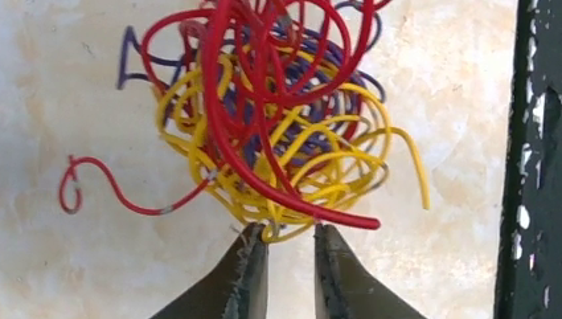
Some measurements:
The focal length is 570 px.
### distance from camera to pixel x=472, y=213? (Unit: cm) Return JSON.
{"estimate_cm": 30.4}

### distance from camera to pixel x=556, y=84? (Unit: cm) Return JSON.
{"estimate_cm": 31.4}

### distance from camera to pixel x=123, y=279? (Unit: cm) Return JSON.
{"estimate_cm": 28.8}

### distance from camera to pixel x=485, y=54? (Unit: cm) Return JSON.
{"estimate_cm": 31.5}

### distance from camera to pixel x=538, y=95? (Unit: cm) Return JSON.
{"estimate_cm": 31.4}

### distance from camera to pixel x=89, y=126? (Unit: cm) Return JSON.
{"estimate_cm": 29.6}

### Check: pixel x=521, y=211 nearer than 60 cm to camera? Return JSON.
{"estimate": true}

